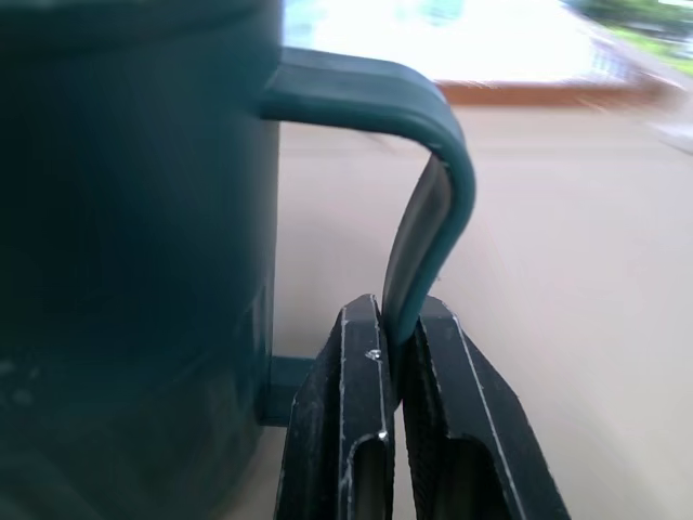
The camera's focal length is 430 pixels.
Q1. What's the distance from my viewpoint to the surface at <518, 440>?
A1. 5.9cm.

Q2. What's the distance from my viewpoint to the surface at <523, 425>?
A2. 6.0cm.

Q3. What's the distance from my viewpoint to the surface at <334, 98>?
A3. 5.6cm.

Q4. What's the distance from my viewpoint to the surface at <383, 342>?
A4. 7.1cm.

